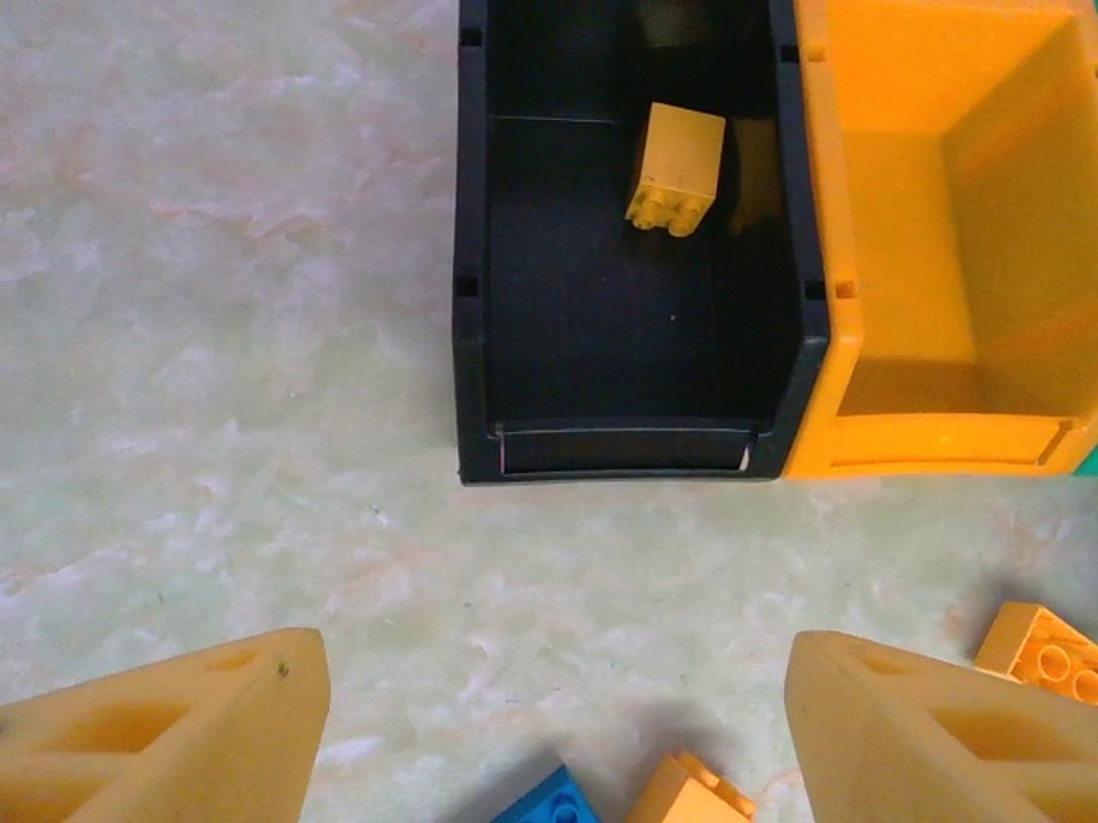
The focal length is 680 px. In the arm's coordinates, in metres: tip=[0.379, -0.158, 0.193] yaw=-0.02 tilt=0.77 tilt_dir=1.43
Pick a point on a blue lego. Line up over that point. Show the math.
Blue lego: at (555, 789)
Going straight down, the gripper lands at: (505, 595)
Error right in the picture ~ 0.019 m
Error up in the picture ~ -0.067 m
Picture right, in the arm's axes = (cos(yaw), sin(yaw)) = (cos(-0.02), sin(-0.02)) = (1.000, -0.020)
Picture up, in the arm's axes = (-sin(yaw), cos(yaw)) = (0.020, 1.000)
Move = error right * picture right + error up * picture up = 0.019 * (1.000, -0.020) + (-0.067) * (0.020, 1.000) = (0.018, -0.067) m
Goal = tip + move = (0.379, -0.158) + (0.018, -0.067) = (0.397, -0.225) m
Length of the move = sqrt(0.018**2 + (-0.067)**2) = 0.069 m
Lined up to begin with (within 0.02 m)? 0.069 >= 0.02, so no
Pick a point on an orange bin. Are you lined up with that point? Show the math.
Orange bin: at (954, 107)
Going straight down, the gripper lands at: (505, 595)
Error right in the picture ~ 0.193 m
Error up in the picture ~ 0.215 m
Picture right, in the arm's axes = (cos(yaw), sin(yaw)) = (cos(-0.02), sin(-0.02)) = (1.000, -0.020)
Picture up, in the arm's axes = (-sin(yaw), cos(yaw)) = (0.020, 1.000)
Move = error right * picture right + error up * picture up = 0.193 * (1.000, -0.020) + 0.215 * (0.020, 1.000) = (0.197, 0.211) m
Goal = tip + move = (0.379, -0.158) + (0.197, 0.211) = (0.576, 0.053) m
Length of the move = sqrt(0.197**2 + 0.211**2) = 0.289 m
Lined up (within 0.02 m)? 0.289 >= 0.02, so no
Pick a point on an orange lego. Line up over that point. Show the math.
Orange lego: at (1031, 647)
Going straight down, the gripper lands at: (505, 595)
Error right in the picture ~ 0.206 m
Error up in the picture ~ -0.017 m
Picture right, in the arm's axes = (cos(yaw), sin(yaw)) = (cos(-0.02), sin(-0.02)) = (1.000, -0.020)
Picture up, in the arm's axes = (-sin(yaw), cos(yaw)) = (0.020, 1.000)
Move = error right * picture right + error up * picture up = 0.206 * (1.000, -0.020) + (-0.017) * (0.020, 1.000) = (0.206, -0.021) m
Goal = tip + move = (0.379, -0.158) + (0.206, -0.021) = (0.585, -0.179) m
Length of the move = sqrt(0.206**2 + (-0.021)**2) = 0.207 m
Lined up to begin with (within 0.02 m)? 0.207 >= 0.02, so no
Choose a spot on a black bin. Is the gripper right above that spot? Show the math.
Black bin: at (623, 352)
Going straight down, the gripper lands at: (505, 595)
Error right in the picture ~ 0.046 m
Error up in the picture ~ 0.101 m
Picture right, in the arm's axes = (cos(yaw), sin(yaw)) = (cos(-0.02), sin(-0.02)) = (1.000, -0.020)
Picture up, in the arm's axes = (-sin(yaw), cos(yaw)) = (0.020, 1.000)
Move = error right * picture right + error up * picture up = 0.046 * (1.000, -0.020) + 0.101 * (0.020, 1.000) = (0.048, 0.100) m
Goal = tip + move = (0.379, -0.158) + (0.048, 0.100) = (0.427, -0.058) m
Length of the move = sqrt(0.048**2 + 0.100**2) = 0.111 m
Lined up (within 0.02 m)? 0.111 >= 0.02, so no
